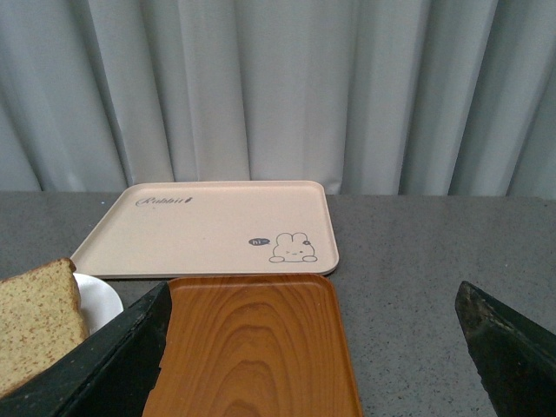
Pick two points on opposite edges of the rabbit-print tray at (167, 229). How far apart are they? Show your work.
Physical size ≈ 37.6 cm
Edge pixels: (91, 232), (331, 226)
Apparent size = √((331 - 91)² + (232 - 226)²) = 240 px
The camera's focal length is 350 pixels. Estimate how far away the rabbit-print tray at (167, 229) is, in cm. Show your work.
Distance from the camera = focal length · physical size / apparent size = 350 · 37.6 / 240 = 54.8 cm
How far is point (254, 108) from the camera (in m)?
0.596
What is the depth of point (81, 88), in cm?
57.0
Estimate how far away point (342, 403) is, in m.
0.313
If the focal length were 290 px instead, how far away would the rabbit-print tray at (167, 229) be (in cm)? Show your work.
Distance from the camera = focal length · physical size / apparent size = 290 · 37.6 / 240 = 45.4 cm
